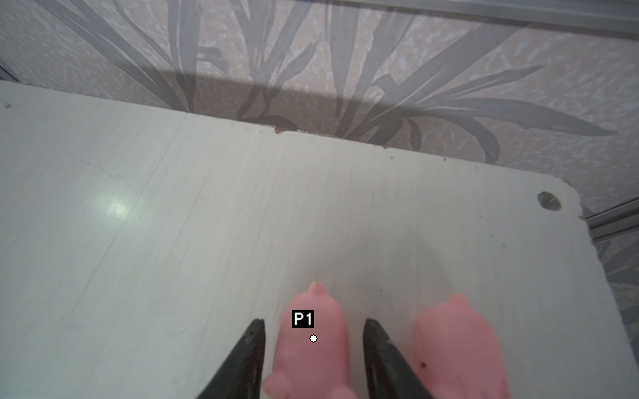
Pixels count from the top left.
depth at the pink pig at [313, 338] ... 84 mm
